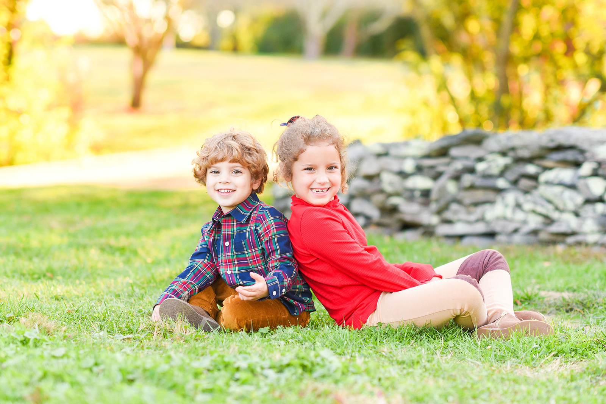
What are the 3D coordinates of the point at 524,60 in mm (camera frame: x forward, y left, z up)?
(6785, -2669, 1706)

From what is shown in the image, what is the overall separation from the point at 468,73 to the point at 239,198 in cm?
532

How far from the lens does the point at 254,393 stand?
1842mm

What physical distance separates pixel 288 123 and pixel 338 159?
12.3 inches

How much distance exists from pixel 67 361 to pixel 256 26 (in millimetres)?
32967

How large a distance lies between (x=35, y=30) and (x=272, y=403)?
912 cm

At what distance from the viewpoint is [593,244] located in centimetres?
468

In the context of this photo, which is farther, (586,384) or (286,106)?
(286,106)

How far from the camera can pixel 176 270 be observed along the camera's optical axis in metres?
3.81

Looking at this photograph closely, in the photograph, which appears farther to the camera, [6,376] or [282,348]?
[282,348]

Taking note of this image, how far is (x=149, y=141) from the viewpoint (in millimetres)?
12938

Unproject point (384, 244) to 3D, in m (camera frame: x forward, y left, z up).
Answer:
(4.83, -0.70, -0.36)

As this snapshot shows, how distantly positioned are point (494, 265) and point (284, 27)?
31885 millimetres

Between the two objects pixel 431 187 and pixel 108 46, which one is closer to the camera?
pixel 431 187

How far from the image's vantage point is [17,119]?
363 inches

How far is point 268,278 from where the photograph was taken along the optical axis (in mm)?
2506

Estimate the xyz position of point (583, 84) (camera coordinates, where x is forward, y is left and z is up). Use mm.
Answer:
(6434, -3212, 1349)

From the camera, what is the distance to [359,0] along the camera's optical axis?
28.5 meters

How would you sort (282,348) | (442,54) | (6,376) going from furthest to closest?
(442,54) → (282,348) → (6,376)

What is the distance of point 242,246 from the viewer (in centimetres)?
269

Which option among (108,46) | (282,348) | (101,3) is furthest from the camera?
(108,46)

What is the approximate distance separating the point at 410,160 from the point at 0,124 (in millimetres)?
6892

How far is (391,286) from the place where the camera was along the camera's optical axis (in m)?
2.57
